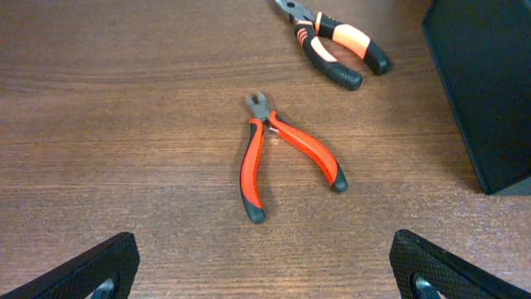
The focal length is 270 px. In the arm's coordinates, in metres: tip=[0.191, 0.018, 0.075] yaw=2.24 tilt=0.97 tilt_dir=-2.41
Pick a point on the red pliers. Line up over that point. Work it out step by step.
Red pliers: pixel (299, 139)
Spot straight below the gripper: (275, 270)
Error right in the picture: about 0.019 m
Error up in the picture: about 0.089 m
Picture right, in the arm's axes = (cos(yaw), sin(yaw)) = (cos(2.24), sin(2.24)) = (-0.620, 0.784)
Picture up, in the arm's axes = (-sin(yaw), cos(yaw)) = (-0.784, -0.620)
Move = error right * picture right + error up * picture up = 0.019 * (-0.620, 0.784) + 0.089 * (-0.784, -0.620) = (-0.082, -0.040) m
Target = tip + move = (0.191, 0.018) + (-0.082, -0.040) = (0.109, -0.022) m
Length of the move = sqrt((-0.082)^2 + (-0.040)^2) = 0.091 m
Lined up before moving (within 0.02 m)? 0.091 >= 0.02, so no
